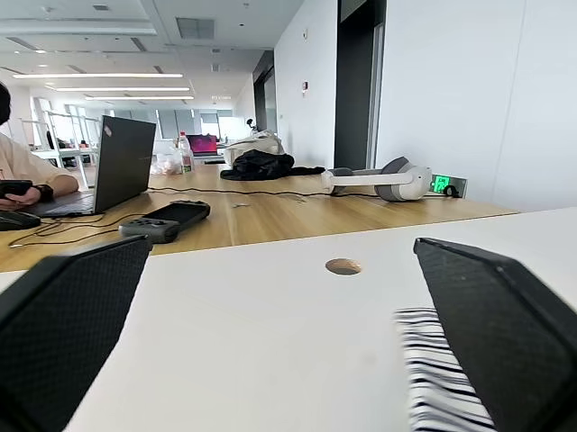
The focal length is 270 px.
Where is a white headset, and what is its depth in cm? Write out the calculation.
Location: (401, 182)
Endpoints: (322, 179), (431, 179)
Size in pixels = 431 - 322 = 109 px
Actual size ≈ 27.5 cm
Distance = focal length · actual size / size in pixels = 270 · 27.5 / 109 = 68.1 cm
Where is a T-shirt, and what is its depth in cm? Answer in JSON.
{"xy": [19, 164], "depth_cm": 84.2}
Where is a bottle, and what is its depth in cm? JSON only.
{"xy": [189, 168], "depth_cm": 142.7}
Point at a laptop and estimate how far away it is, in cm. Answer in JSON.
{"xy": [127, 141], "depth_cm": 71.9}
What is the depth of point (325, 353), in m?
0.226
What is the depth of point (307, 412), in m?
0.179
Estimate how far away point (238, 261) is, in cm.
39.1
